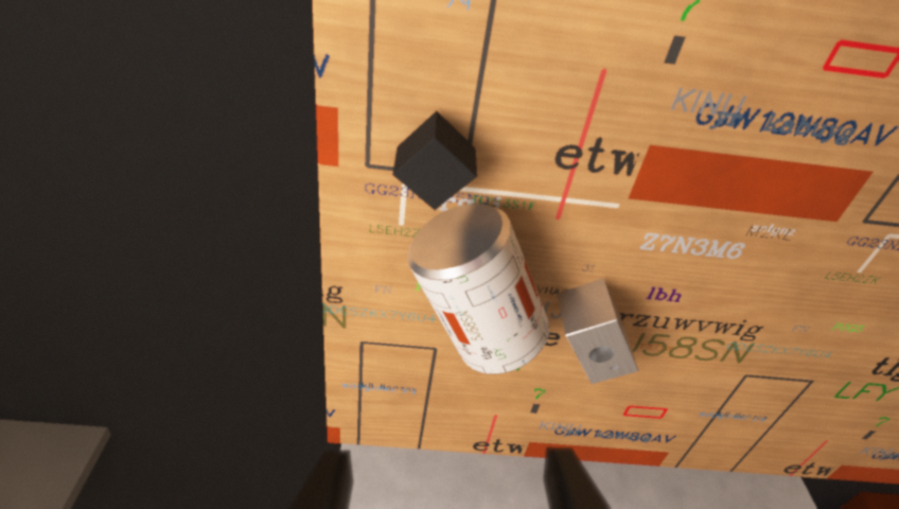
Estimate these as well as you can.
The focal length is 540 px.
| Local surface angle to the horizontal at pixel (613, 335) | 0° |
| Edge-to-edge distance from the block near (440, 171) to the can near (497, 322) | 1 inch |
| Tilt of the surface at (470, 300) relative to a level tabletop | 0° |
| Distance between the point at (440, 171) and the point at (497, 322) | 4 inches |
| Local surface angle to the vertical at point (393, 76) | 90° |
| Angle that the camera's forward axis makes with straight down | 40° |
